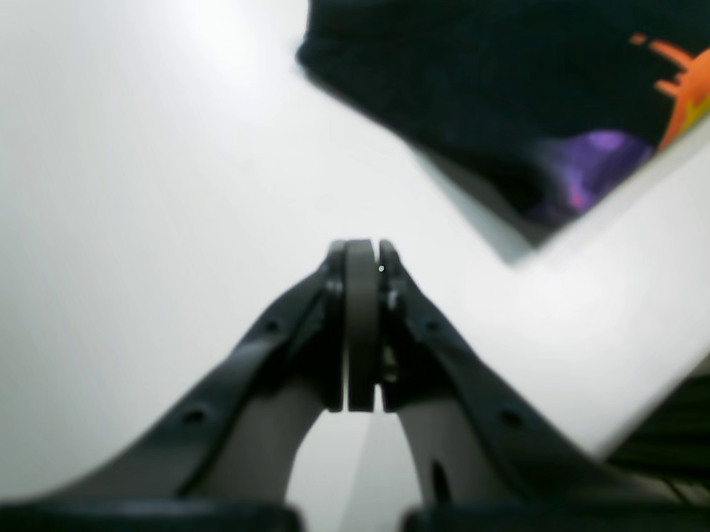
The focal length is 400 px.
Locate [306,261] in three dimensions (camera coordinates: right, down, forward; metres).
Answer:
(-0.026, -0.002, 0.214)

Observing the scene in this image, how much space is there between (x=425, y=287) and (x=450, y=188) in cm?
6.0

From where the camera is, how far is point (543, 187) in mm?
200

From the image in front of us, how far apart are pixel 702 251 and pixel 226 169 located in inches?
10.18

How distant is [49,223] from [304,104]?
173 millimetres

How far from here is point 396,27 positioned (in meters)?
0.27

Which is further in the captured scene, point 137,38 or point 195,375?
point 137,38

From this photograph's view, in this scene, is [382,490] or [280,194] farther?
[280,194]

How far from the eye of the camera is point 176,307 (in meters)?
0.21

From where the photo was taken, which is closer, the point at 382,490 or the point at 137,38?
the point at 382,490

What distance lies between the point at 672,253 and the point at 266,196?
21.6cm

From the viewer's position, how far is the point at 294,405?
0.09 m

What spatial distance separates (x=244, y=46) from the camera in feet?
0.90

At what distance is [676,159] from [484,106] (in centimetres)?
10.9

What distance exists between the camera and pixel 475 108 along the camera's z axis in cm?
23.6

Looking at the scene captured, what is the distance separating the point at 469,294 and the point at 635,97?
138 mm

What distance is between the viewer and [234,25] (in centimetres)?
28.5

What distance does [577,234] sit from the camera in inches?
8.21

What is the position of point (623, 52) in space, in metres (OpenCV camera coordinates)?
(0.151, -0.121, 0.226)

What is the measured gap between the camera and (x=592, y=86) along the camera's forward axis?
0.723ft

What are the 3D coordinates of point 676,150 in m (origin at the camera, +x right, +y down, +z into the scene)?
(0.179, -0.064, 0.222)
